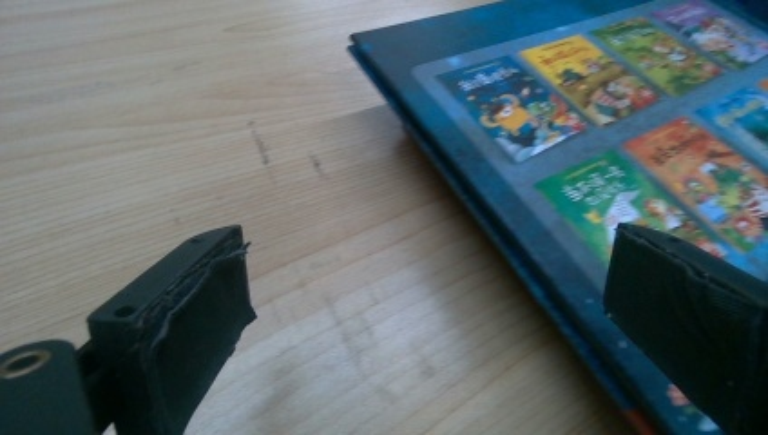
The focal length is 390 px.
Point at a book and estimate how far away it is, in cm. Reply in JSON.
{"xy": [678, 69], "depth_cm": 18.0}
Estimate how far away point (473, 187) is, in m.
0.133
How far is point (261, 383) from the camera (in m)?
0.131
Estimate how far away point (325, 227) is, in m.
0.166
